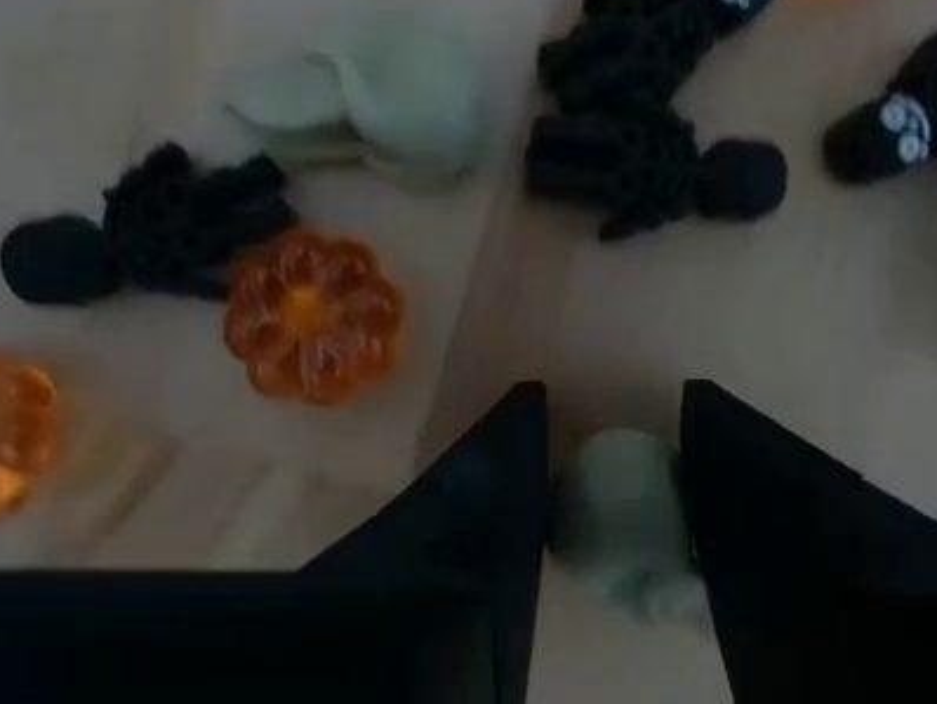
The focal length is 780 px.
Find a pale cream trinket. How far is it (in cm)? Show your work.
Pixel: (627, 535)
Opposite edges: (599, 431), (639, 618)
Size in the image = √((639 - 599)² + (618 - 431)²) = 191 px
Real size ≈ 2.4 cm
Depth = focal length · real size / size in the image = 780 · 2.4 / 191 = 9.8 cm
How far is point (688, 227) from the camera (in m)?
0.111
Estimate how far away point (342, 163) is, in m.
0.104
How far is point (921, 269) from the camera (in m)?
0.115
